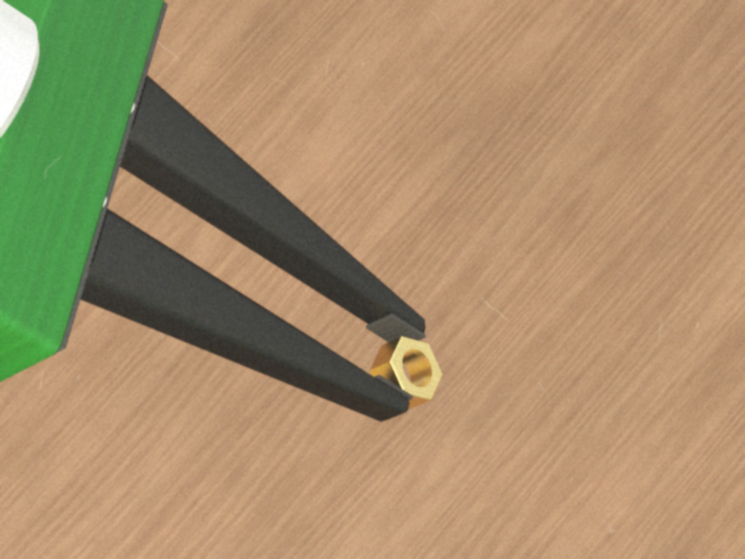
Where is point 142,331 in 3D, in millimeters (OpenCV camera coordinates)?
(-90, 20, 1010)

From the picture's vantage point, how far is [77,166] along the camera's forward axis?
2.398 ft

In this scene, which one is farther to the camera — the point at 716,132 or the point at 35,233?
the point at 716,132

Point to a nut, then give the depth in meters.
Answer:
(415, 363), 0.823 meters

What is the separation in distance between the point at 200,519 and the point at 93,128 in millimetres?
282

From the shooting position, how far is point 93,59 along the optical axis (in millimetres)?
748

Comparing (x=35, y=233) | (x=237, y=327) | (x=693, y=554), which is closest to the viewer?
(x=35, y=233)

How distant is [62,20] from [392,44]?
12.48 inches

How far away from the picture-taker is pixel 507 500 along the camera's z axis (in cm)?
98.7

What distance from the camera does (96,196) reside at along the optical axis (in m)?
0.732

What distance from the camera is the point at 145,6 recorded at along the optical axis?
2.519 feet

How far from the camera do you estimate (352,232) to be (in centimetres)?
102.1

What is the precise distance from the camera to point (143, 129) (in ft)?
2.505

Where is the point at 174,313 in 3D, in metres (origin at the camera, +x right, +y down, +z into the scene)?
(-0.058, 0.010, 0.753)

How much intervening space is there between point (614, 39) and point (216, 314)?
336 mm

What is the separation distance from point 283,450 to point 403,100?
15.2 centimetres

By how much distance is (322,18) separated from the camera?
1049mm
